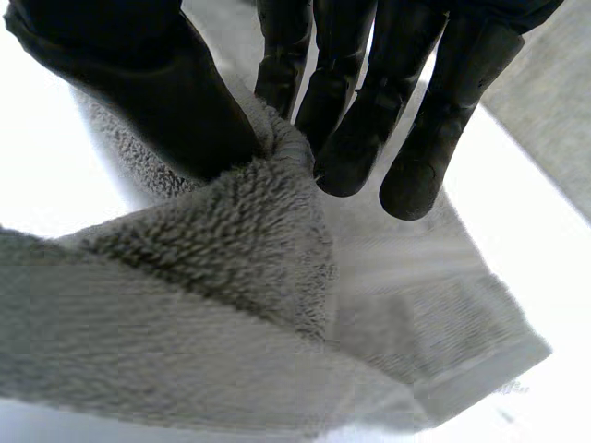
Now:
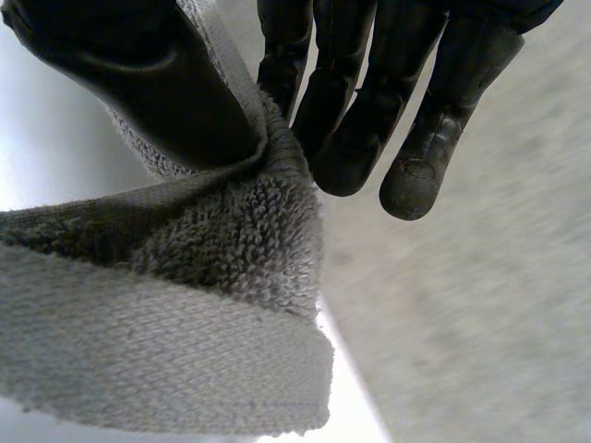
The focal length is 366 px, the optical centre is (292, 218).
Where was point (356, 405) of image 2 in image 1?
out of view
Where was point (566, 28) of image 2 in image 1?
out of view
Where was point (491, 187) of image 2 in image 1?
out of view
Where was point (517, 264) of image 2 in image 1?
out of view
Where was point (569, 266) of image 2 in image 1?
out of view
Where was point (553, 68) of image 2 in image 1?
out of view
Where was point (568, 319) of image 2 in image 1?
out of view
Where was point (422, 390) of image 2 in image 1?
out of view
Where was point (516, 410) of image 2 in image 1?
out of view
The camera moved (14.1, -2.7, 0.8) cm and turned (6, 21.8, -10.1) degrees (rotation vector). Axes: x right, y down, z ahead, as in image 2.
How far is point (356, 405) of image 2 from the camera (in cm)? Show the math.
In image 1: out of view, so can't triangulate
Depth ≈ 54.9 cm
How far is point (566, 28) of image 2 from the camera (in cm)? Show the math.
In image 1: out of view, so can't triangulate
Depth ≈ 48.7 cm
